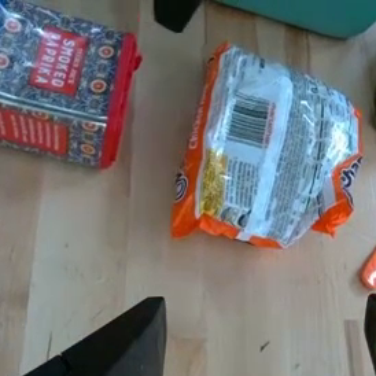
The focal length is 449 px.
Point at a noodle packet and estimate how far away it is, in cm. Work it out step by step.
Position in the image: (266, 143)
Edge pixels: (190, 138), (357, 164)
Size in the image = sqrt((357 - 190)**2 + (164 - 138)**2) = 169 px
Real size ~ 10.3 cm
Distance = focal length * real size / size in the image = 449 * 10.3 / 169 = 27.4 cm
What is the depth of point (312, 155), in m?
0.258
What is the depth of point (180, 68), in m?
0.295
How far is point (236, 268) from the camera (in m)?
0.260
